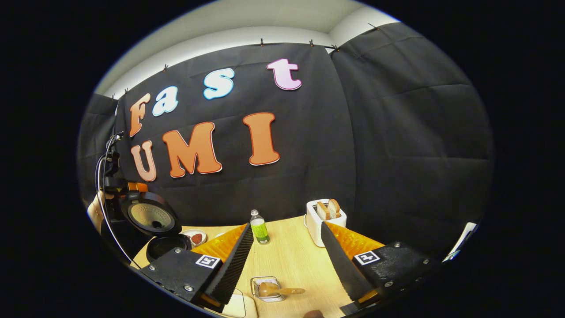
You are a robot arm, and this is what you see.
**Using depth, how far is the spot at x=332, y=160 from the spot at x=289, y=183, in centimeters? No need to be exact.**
30

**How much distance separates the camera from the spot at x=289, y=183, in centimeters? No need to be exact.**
78

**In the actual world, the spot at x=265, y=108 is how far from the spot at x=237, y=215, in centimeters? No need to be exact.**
72

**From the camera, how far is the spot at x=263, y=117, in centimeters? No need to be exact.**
71

